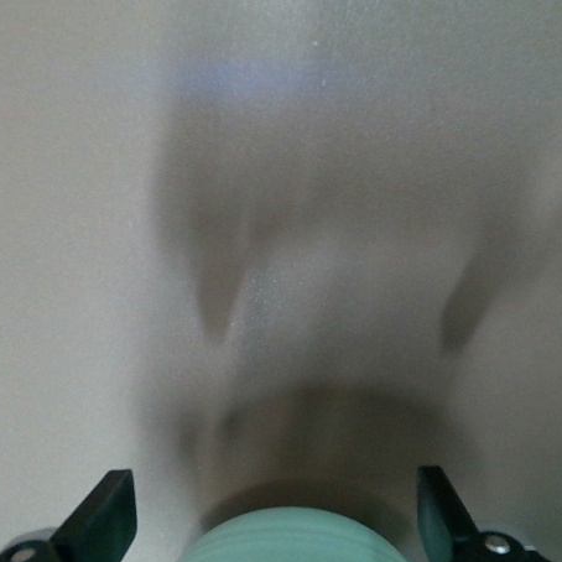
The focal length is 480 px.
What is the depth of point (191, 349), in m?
0.192
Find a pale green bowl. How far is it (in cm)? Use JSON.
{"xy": [277, 550], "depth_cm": 18.0}
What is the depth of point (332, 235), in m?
0.168
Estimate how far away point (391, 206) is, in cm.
16.2
